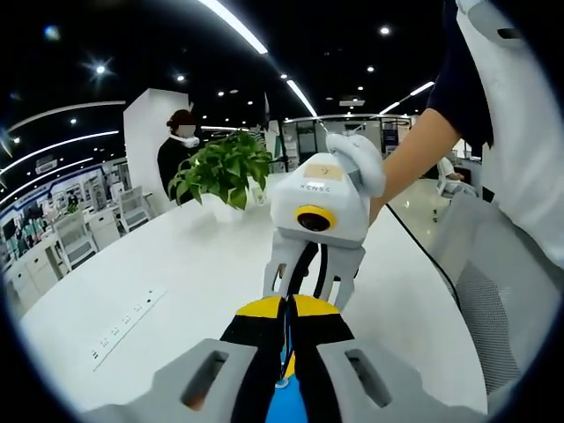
| camera depth of the potted plant at pixel (x=225, y=167) | 56 cm |
| the point at (x=174, y=81) depth value | 240 cm |
| depth at the point at (x=303, y=79) | 365 cm |
| the point at (x=302, y=154) camera distance | 551 cm |
| distance the potted plant at pixel (x=225, y=167) to the point at (x=390, y=114) | 620 cm |
| nearer the camera, the point at (x=210, y=259) or the point at (x=374, y=274) | The point at (x=374, y=274) |
| direct distance the point at (x=174, y=81)–the point at (x=257, y=60) | 162 cm |
